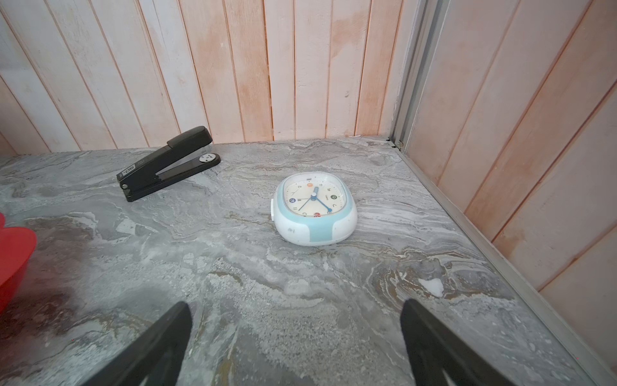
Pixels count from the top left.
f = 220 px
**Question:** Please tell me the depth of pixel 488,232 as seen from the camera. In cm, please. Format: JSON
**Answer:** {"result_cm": 30.7}

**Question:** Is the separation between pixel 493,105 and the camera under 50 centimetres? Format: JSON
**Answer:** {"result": true}

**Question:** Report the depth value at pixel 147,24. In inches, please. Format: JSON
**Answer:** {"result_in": 14.6}

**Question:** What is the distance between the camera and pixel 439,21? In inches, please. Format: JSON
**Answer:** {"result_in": 14.2}

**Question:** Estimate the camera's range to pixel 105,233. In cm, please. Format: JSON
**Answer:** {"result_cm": 27.1}

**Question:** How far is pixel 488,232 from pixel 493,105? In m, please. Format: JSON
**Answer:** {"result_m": 0.164}

